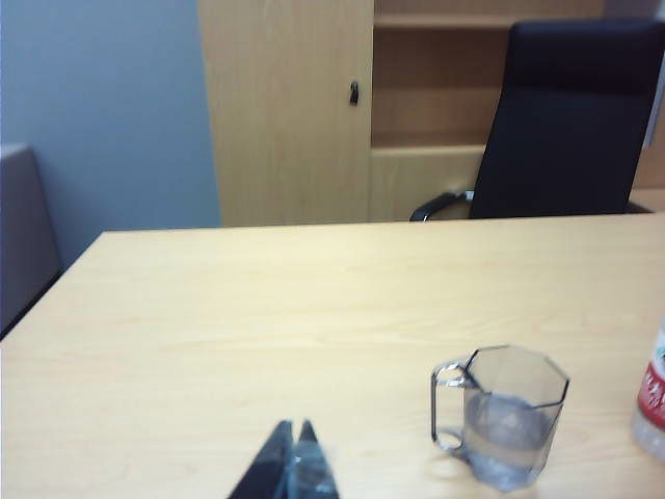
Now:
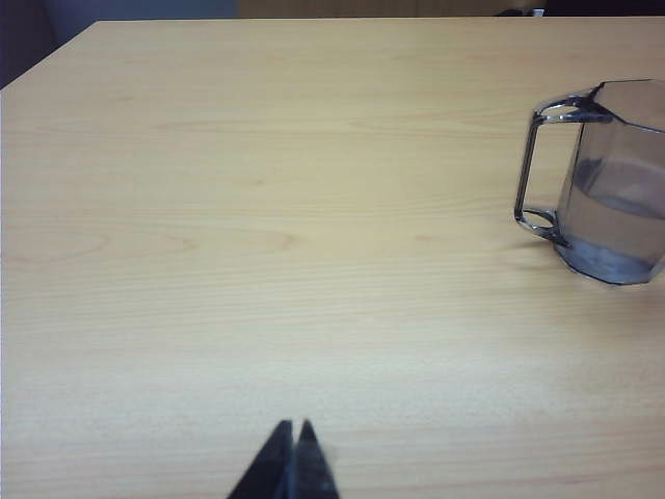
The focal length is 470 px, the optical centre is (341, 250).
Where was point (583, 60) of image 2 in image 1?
[495, 268]
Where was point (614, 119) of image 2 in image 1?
[480, 388]
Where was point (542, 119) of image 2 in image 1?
[437, 381]
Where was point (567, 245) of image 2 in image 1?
[470, 461]
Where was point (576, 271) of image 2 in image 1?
[480, 480]
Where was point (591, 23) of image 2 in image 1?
[503, 227]
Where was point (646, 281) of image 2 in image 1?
[527, 486]
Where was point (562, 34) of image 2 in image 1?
[480, 240]
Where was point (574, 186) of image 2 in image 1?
[467, 421]
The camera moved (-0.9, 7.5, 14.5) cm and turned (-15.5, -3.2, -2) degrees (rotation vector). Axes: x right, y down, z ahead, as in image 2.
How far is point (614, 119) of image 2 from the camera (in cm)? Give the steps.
Match in image 1: (480, 388)
Lens distortion: small
Corrected for the turn = (480, 388) rotated by (15.5, 3.2, 2) degrees = (500, 263)
Shift in y = 263 - 119 = 144 px
Pixels from centre = 263 - 250 = 13 px
Depth = (focal length * move down - pixels from centre * move ahead) / shift = (470 * 7.5 - 13 * 14.5) / 144 = (3525 - 188.5) / 144 = 3336.5 / 144 = 23.2 cm
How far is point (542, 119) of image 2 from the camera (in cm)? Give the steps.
Match in image 1: (437, 381)
Lens distortion: small
Corrected for the turn = (437, 381) rotated by (15.5, 3.2, 2) degrees = (458, 255)
Shift in y = 255 - 119 = 136 px
Pixels from centre = 255 - 250 = 5 px
Depth = (focal length * move down - pixels from centre * move ahead) / shift = (470 * 7.5 - 5 * 14.5) / 136 = (3525 - 72.5) / 136 = 3452.5 / 136 = 25.4 cm
